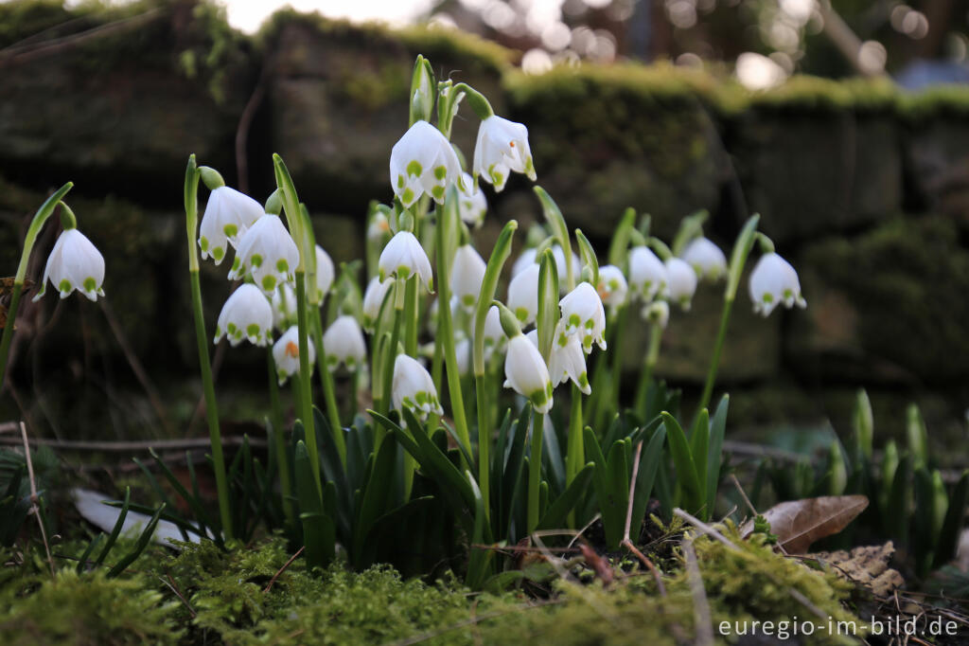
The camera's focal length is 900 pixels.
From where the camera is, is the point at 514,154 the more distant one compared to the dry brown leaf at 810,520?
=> No
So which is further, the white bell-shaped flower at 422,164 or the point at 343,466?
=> The point at 343,466
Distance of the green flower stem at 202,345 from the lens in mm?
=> 278 mm
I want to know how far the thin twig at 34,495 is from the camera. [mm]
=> 266 mm
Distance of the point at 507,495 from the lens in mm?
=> 290 mm
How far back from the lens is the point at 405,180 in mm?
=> 257 mm
